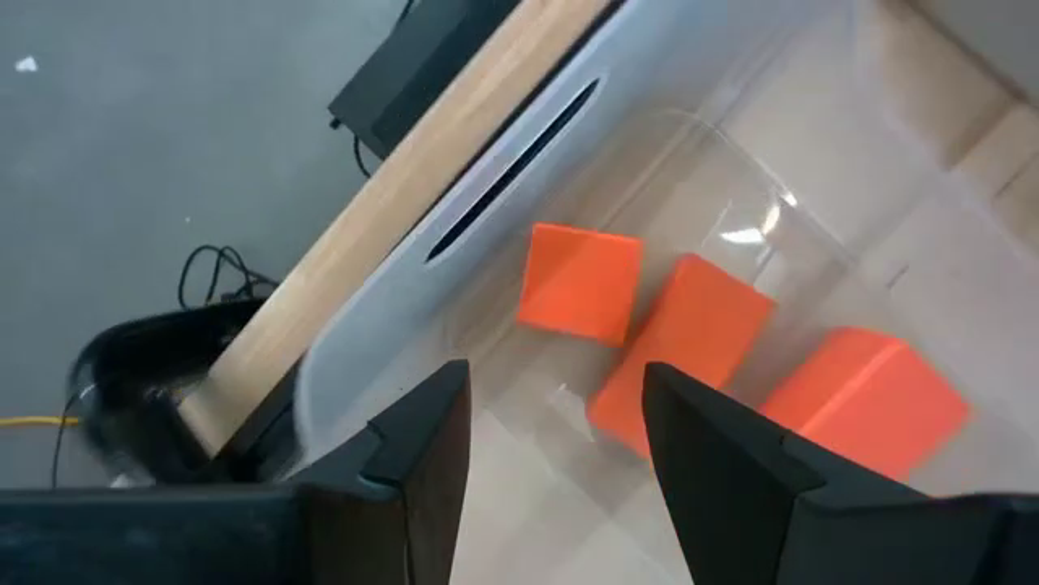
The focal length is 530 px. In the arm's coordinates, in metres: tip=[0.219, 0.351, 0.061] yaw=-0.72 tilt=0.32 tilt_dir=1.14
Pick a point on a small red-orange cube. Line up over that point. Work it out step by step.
Small red-orange cube: pixel (582, 262)
Where the gripper would land: (573, 344)
Error right in the image ≈ 0.003 m
Error up in the image ≈ 0.027 m
Image right, in the arm's axes = (cos(yaw), sin(yaw)) = (cos(-0.72), sin(-0.72)) = (0.752, -0.659)
Image up, in the arm's axes = (-sin(yaw), cos(yaw)) = (0.659, 0.752)
Move = error right × image right + error up × image up = 0.003 × (0.752, -0.659) + 0.027 × (0.659, 0.752) = (0.020, 0.018) m
Goal = tip + move = (0.219, 0.351) + (0.020, 0.018) = (0.239, 0.369) m
Distance to move = √(0.020² + 0.018²) = 0.027 m
Lined up to begin with (within 0.02 m)? 0.027 ≥ 0.02, so no
